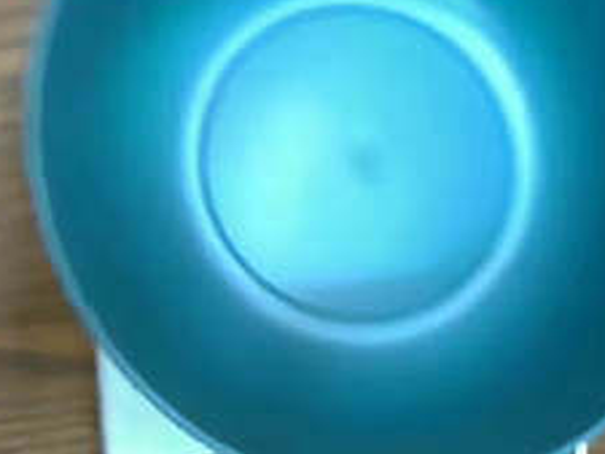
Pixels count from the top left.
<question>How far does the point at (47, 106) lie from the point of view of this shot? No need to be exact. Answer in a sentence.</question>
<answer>Measured from the camera, the point at (47, 106) is 7 inches away.</answer>
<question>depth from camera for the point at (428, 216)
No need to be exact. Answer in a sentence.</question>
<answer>The estimated depth of the point at (428, 216) from the camera is 10 inches.</answer>
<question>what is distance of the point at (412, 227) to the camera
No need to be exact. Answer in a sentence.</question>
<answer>From where the picture was taken, the point at (412, 227) is about 10 inches away.</answer>
